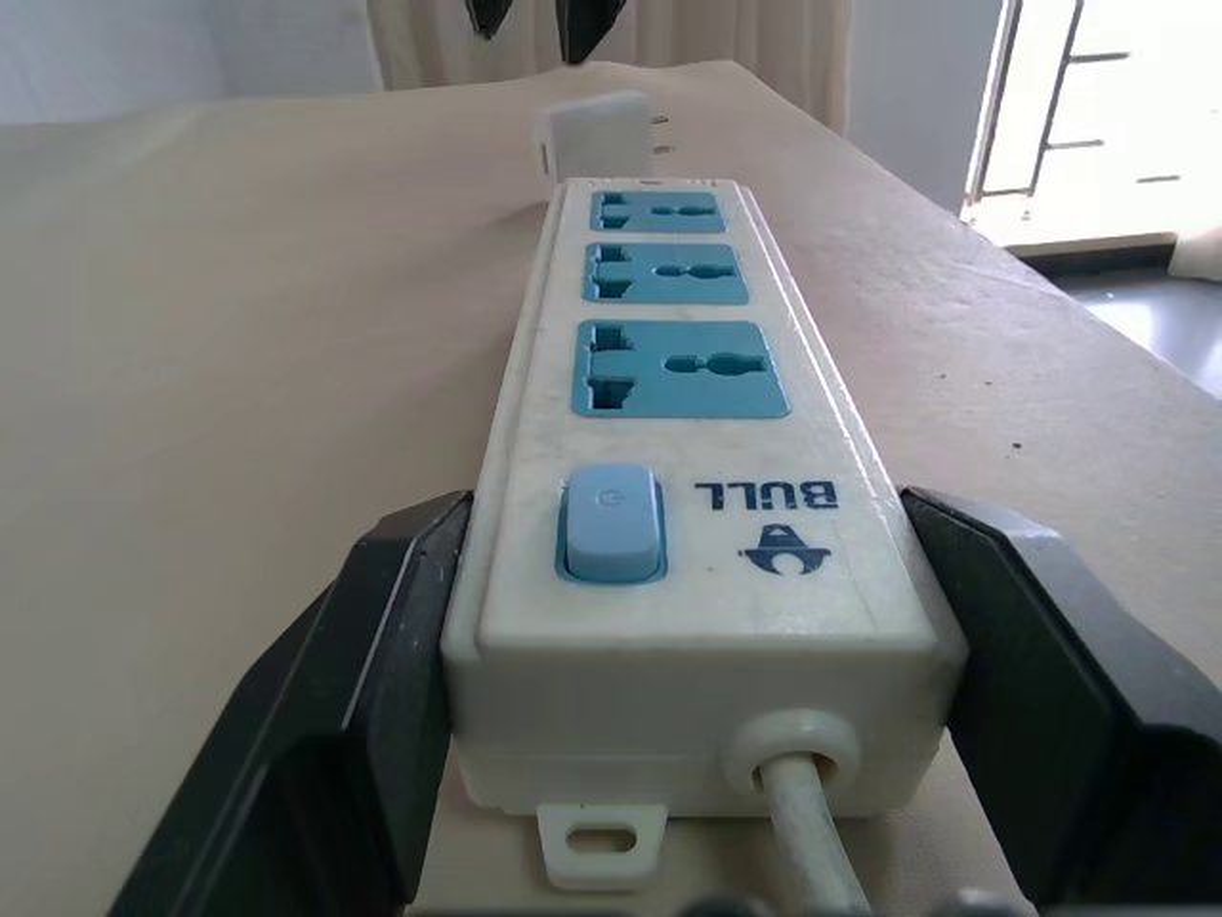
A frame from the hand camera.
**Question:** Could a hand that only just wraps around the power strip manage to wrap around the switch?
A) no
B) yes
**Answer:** B)

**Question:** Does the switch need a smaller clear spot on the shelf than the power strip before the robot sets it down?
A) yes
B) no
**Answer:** A)

